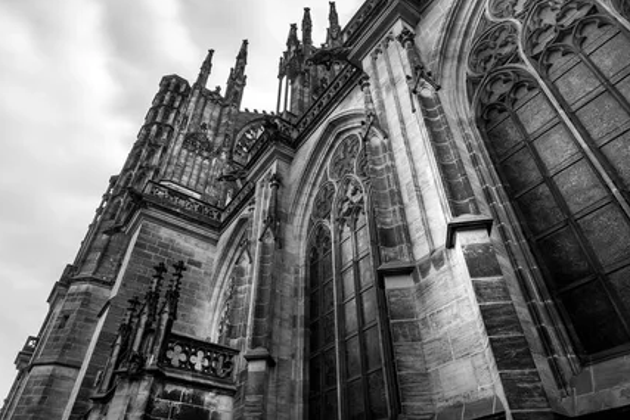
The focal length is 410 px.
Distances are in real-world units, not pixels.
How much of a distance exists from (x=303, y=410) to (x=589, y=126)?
569 cm

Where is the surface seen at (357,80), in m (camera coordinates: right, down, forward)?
(0.92, -2.83, 8.81)

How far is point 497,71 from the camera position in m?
6.03

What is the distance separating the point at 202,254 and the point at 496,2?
407 inches

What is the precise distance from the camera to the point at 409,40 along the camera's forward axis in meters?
6.65

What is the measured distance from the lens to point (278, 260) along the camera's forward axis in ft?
28.0

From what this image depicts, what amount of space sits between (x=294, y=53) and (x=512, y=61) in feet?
30.7

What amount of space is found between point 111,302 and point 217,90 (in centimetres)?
1381

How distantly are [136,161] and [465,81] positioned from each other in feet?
48.6

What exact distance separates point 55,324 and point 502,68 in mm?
13239

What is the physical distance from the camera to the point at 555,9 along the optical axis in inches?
221

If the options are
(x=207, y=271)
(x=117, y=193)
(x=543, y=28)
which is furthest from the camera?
(x=117, y=193)

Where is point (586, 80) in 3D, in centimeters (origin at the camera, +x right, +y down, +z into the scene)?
(330, -159, 494)

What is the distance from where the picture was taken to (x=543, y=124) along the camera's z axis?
209 inches

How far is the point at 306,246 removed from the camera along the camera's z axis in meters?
8.84

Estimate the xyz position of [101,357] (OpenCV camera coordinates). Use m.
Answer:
(-4.86, 3.31, 9.71)

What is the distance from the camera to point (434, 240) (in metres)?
4.83

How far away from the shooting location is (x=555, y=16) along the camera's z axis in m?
5.56

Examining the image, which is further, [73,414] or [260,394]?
[73,414]

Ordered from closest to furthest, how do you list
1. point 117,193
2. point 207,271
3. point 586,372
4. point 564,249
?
point 586,372 < point 564,249 < point 207,271 < point 117,193

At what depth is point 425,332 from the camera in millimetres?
4465

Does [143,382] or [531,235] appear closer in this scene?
[531,235]
